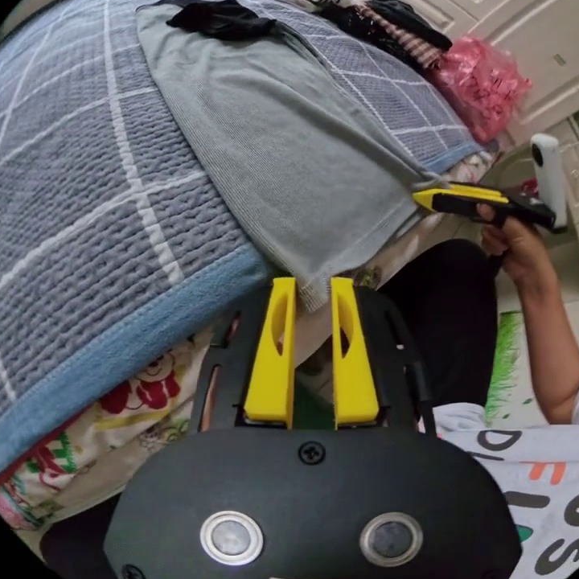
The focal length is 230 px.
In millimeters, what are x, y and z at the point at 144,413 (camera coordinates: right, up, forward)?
(-108, -90, 133)

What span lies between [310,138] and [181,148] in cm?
14.1

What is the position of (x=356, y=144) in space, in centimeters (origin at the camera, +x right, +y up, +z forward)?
(8.0, 18.1, 23.7)

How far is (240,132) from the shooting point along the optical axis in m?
0.195

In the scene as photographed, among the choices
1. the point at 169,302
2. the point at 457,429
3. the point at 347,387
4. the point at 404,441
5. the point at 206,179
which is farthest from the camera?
the point at 457,429

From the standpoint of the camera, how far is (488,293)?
11.10 inches

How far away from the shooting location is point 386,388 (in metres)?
0.066

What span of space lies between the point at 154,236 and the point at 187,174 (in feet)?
0.212

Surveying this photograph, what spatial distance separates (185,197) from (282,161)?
10.1 centimetres

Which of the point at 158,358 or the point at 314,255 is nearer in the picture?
the point at 158,358

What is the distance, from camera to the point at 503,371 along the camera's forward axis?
2.399 ft

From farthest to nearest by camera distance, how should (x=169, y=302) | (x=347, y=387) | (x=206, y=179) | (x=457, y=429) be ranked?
(x=457, y=429)
(x=206, y=179)
(x=169, y=302)
(x=347, y=387)

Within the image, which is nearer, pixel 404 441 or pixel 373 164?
pixel 404 441

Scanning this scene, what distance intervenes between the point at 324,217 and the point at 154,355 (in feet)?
0.603

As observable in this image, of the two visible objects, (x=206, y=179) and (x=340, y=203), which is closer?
(x=206, y=179)

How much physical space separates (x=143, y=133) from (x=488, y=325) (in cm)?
52.7

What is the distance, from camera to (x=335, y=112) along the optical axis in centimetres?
24.5

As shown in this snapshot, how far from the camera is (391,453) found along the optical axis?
0.045 m

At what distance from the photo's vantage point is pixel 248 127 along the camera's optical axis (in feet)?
0.654

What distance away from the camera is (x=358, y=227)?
223mm

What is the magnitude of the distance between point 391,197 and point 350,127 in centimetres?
10.5

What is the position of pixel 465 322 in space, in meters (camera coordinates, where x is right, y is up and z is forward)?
(0.253, -0.051, 0.263)

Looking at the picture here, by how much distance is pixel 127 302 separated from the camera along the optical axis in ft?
0.444
